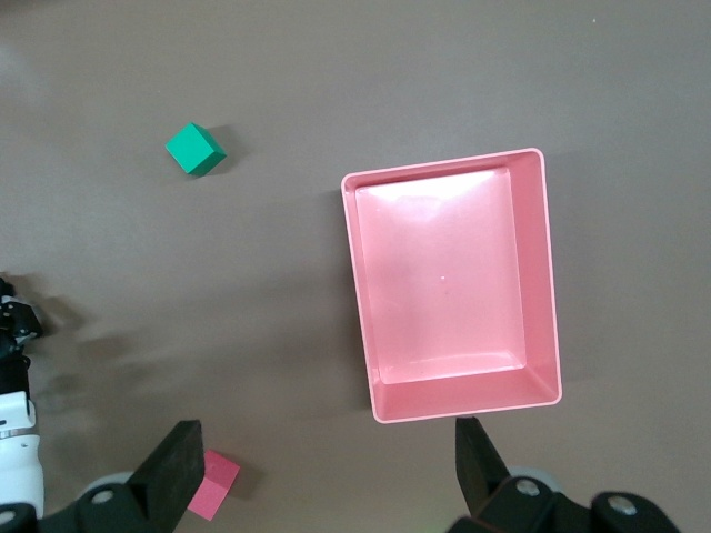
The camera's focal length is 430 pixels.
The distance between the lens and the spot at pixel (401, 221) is 61.6 centimeters.
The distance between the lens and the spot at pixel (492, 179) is 60.1 centimeters.
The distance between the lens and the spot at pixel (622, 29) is 56.5 centimeters.
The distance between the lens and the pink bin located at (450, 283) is 62.6 centimeters.
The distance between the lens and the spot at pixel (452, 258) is 62.0 centimeters.
